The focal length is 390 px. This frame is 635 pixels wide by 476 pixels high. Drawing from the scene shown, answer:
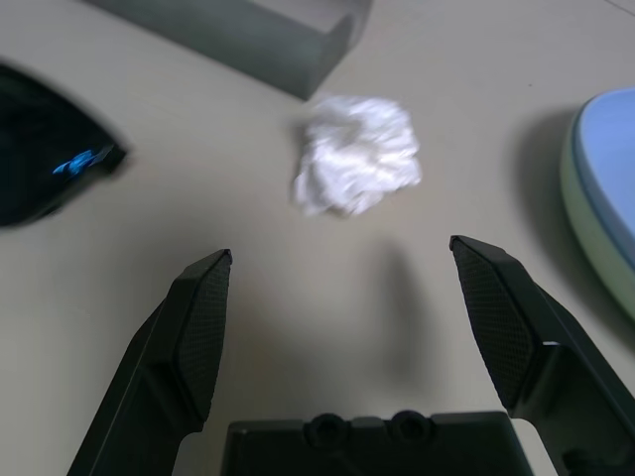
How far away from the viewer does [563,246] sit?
0.175m

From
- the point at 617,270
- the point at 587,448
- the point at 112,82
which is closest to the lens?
the point at 587,448

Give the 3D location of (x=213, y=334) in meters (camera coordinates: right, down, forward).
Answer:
(-0.027, 0.026, 0.104)

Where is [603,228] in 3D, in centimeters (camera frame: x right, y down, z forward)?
(11.4, -0.3, 15.0)

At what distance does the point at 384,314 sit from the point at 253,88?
0.133 m

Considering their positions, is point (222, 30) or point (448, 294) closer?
point (448, 294)

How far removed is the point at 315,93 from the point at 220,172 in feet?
0.239

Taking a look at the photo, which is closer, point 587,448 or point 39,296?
point 587,448

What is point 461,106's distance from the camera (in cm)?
22.4

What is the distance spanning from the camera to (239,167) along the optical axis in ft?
0.554

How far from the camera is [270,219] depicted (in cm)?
15.6

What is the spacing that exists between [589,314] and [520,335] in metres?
0.102

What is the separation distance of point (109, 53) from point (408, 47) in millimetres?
178

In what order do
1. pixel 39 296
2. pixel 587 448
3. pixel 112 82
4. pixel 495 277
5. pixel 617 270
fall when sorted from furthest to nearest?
1. pixel 112 82
2. pixel 617 270
3. pixel 39 296
4. pixel 495 277
5. pixel 587 448

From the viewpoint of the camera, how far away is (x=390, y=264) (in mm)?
153

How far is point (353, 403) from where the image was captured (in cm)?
12.1

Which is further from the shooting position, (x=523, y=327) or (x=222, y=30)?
(x=222, y=30)

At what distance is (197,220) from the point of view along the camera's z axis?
0.150m

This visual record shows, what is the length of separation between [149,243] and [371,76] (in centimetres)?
15.8

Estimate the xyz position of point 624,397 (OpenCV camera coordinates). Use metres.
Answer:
(0.051, 0.026, 0.063)

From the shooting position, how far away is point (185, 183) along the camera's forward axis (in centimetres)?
15.9

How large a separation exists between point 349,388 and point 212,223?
7.8 centimetres

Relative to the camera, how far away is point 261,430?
0.064m
